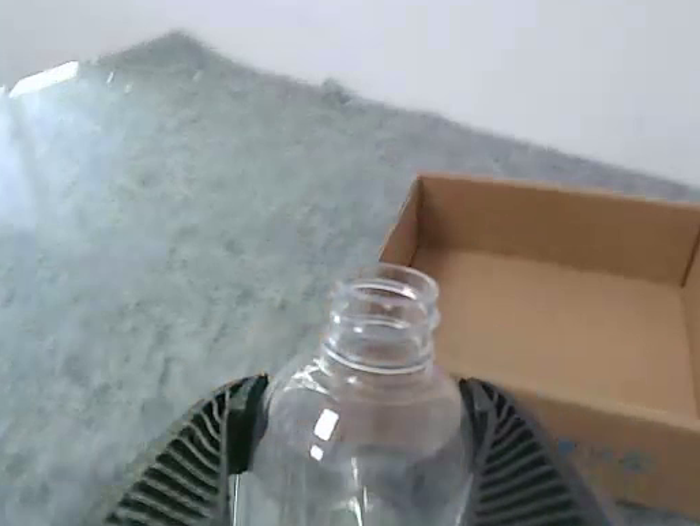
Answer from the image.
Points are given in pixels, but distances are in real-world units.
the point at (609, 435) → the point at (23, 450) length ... 247 millimeters.
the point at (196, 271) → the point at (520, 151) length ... 266 millimeters.
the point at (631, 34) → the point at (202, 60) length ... 403 millimeters.
